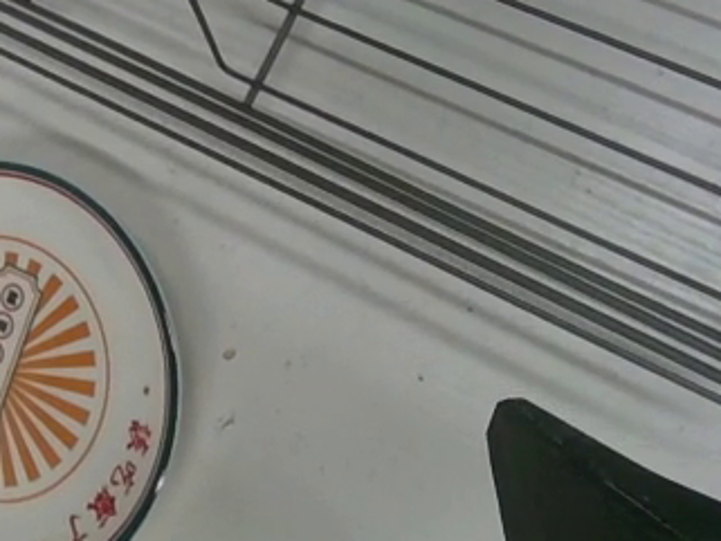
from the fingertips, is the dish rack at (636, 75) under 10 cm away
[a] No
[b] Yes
a
